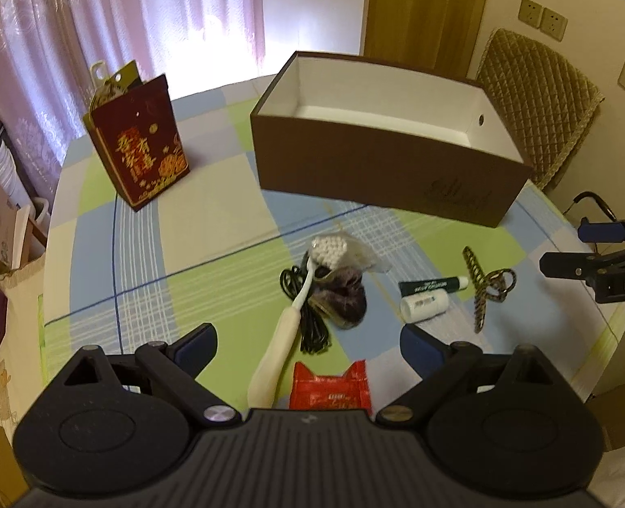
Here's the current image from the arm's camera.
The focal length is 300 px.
[request] Locate the white long-handled brush and estimate the distance from the camera (millimetres).
[reply] (292, 315), 276 mm
[request] At which pixel can you see the small white bottle, and how far away, in millimetres?
[reply] (424, 307), 281 mm
[request] What's the as-the-crow-flies distance from the red gift bag @ (142, 144) to pixel (144, 302) in millimetres?
[reply] About 193 mm
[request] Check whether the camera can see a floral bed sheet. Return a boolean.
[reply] False
[request] Is the dark fuzzy scrunchie in excess of 120 mm from the lens? Return a boolean.
[reply] True
